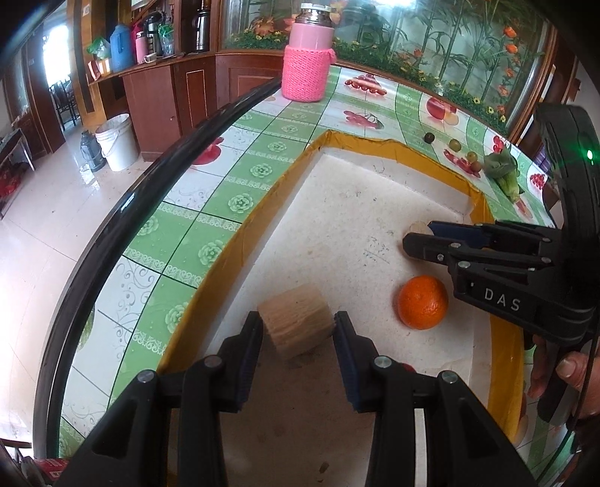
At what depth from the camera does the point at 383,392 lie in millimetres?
65

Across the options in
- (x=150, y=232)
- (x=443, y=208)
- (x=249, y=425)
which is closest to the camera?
(x=249, y=425)

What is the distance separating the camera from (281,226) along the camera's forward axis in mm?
169

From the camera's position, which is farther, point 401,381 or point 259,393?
point 259,393

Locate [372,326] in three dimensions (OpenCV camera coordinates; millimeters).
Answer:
(49, 44, 138)

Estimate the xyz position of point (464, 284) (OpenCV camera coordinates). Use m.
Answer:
(0.080, 0.013, 0.088)

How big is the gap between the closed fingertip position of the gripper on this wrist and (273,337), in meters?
0.031

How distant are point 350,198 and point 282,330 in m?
0.140

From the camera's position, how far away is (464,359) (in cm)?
12.7

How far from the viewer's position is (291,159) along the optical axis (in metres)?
0.223

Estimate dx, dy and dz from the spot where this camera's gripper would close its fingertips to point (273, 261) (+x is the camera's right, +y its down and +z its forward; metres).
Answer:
(-0.015, -0.033, 0.022)

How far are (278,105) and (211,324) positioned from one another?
13.33 inches

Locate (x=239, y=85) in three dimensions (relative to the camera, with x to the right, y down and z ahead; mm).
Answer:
(-317, -955, 985)

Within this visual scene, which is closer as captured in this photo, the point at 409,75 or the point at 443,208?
the point at 443,208

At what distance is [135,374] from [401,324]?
0.175 meters

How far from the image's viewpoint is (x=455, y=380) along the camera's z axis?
6.1cm

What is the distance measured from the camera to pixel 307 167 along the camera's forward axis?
7.60 inches

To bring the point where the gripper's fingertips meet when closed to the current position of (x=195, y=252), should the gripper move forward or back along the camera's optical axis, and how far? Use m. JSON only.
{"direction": "forward", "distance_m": 0.021}

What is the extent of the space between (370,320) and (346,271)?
0.125 feet

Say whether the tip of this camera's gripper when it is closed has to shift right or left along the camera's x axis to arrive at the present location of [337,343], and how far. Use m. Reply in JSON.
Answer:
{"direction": "right", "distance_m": 0.020}

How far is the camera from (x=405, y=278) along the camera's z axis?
16.0 cm

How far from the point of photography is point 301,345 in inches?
4.23

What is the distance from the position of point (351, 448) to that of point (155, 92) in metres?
1.548

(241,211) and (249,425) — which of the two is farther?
(241,211)

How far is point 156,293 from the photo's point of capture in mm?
131

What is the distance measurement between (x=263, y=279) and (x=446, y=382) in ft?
0.383

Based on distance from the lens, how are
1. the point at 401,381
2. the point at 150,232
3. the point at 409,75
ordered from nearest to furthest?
the point at 401,381 < the point at 150,232 < the point at 409,75
